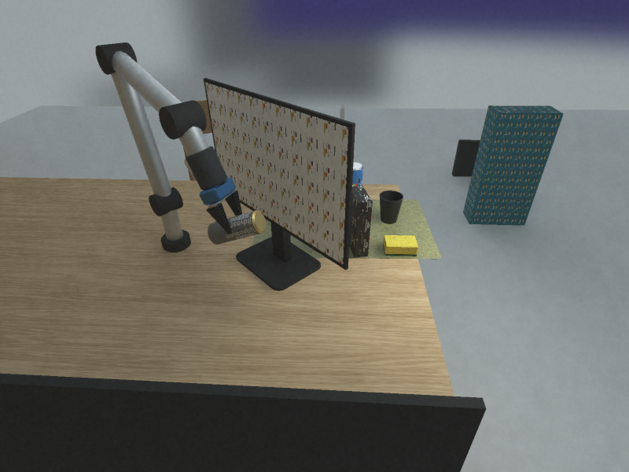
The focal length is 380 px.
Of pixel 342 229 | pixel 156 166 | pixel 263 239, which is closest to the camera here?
pixel 342 229

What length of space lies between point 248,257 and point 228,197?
0.284 m

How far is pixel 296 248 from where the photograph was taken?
116.3 cm

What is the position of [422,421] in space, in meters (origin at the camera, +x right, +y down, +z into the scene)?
(0.186, 0.318, 0.656)

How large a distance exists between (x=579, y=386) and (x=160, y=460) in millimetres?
1787

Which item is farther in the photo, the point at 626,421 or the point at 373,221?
the point at 626,421

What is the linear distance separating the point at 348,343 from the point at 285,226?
33.9 cm

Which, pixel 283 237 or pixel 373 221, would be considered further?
pixel 373 221

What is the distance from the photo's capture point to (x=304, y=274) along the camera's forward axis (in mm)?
1060

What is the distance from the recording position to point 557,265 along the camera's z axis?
2443 millimetres

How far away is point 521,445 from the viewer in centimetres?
150.5

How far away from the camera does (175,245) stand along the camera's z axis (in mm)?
1152

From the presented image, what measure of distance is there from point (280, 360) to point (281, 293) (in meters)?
0.214

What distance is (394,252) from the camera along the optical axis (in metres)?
1.133

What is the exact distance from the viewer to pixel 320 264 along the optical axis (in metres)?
1.096

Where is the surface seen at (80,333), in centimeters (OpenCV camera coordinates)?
(-55.3, 23.1, 90.1)

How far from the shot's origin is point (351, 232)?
1144mm
